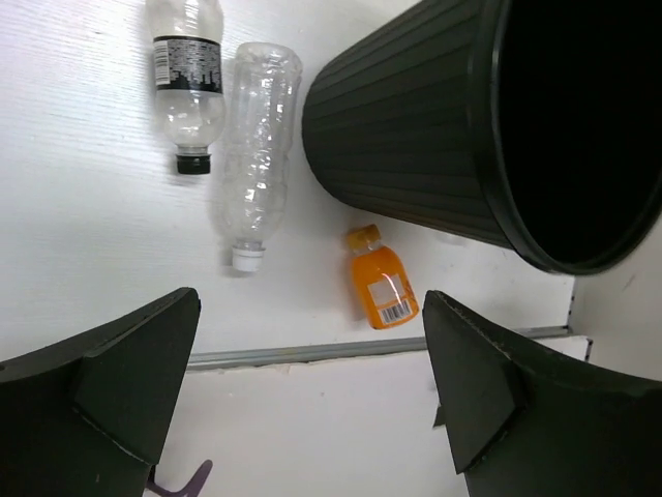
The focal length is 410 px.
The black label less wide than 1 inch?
no
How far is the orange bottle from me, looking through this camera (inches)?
18.1 inches
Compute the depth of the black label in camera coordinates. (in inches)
12.9 inches
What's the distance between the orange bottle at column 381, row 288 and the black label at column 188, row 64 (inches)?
11.5 inches
